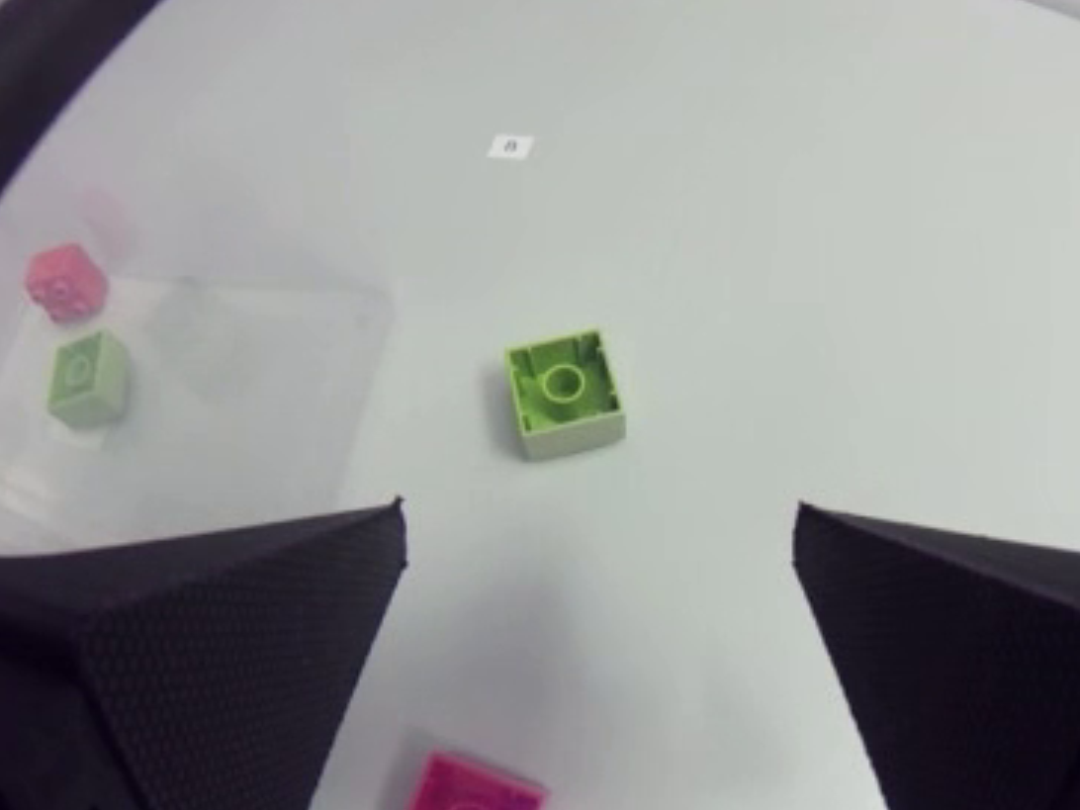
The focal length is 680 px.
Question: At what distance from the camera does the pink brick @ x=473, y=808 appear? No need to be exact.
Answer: 6 inches

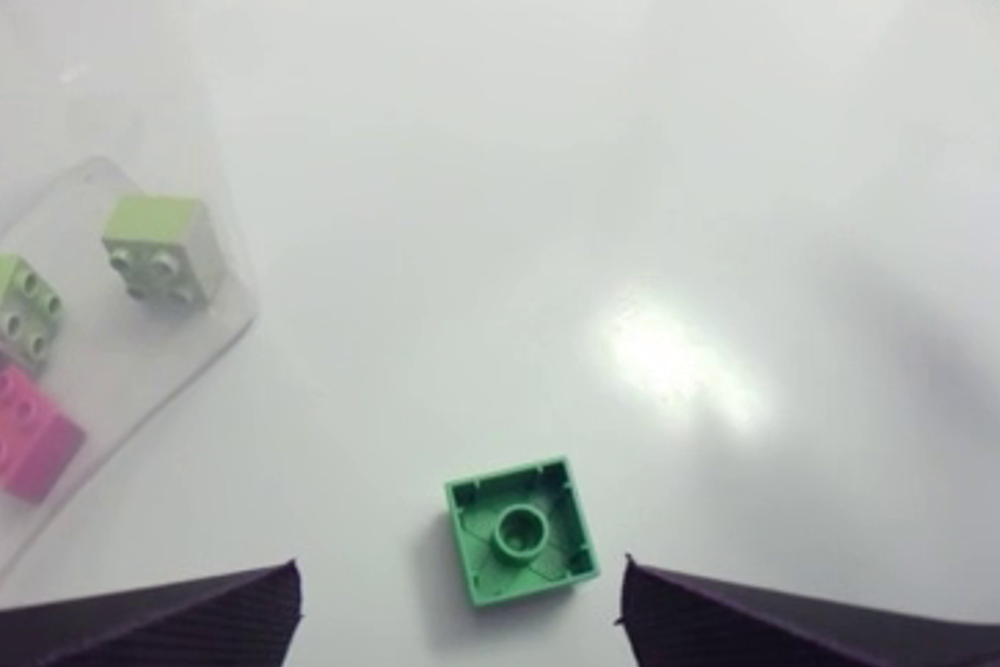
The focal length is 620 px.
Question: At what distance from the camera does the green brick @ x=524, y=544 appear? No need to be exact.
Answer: 6 inches

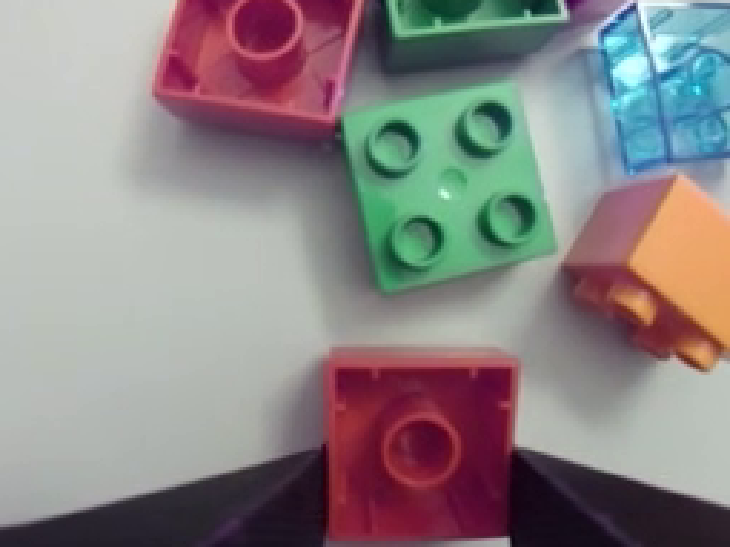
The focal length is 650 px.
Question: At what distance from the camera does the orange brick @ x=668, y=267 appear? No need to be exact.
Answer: 4 inches

